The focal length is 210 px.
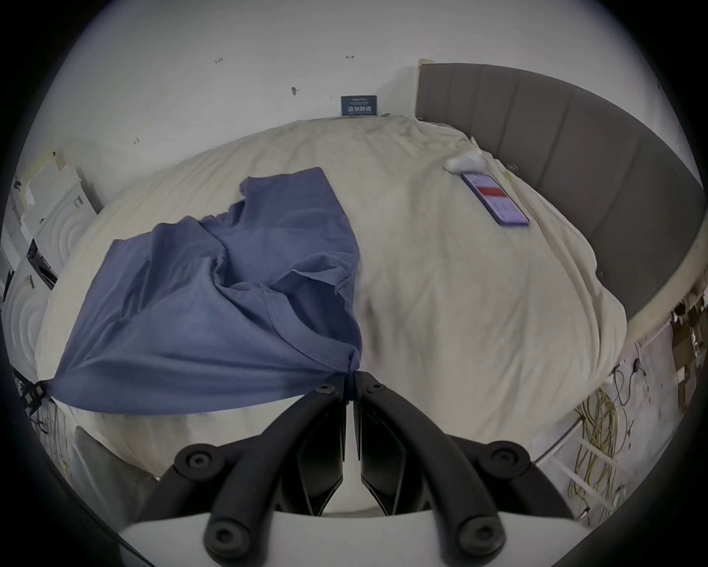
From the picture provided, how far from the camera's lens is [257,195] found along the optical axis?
0.316 m

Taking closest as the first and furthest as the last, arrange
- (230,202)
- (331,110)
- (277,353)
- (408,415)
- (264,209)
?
(408,415) → (277,353) → (264,209) → (230,202) → (331,110)

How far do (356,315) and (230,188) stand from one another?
0.404 m

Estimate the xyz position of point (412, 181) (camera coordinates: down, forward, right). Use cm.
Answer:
(-18.8, 34.5, 10.5)

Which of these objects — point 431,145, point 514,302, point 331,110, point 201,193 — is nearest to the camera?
point 514,302

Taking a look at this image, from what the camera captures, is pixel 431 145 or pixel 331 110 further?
pixel 331 110

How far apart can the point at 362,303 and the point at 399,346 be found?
5.7 cm

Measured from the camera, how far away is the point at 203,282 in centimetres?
19.9

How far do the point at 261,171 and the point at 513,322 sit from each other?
54.6cm

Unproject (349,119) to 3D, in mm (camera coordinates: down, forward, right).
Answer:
(-710, 727, -20)

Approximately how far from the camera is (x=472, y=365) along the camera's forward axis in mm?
170

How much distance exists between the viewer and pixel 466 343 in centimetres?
18.4

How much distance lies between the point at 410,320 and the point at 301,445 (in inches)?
6.49

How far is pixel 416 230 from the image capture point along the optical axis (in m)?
0.271

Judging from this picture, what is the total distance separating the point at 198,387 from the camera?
0.155m

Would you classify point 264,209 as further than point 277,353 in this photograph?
Yes

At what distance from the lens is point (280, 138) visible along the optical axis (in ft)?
1.943

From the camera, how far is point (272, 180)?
34.1 centimetres

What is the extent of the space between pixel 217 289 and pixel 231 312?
1.60 inches

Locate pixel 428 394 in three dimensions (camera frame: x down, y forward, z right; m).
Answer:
(0.096, 0.161, 0.065)

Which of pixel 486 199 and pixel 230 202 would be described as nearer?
pixel 486 199

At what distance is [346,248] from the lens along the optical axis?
24.4 cm

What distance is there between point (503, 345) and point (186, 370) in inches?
12.95
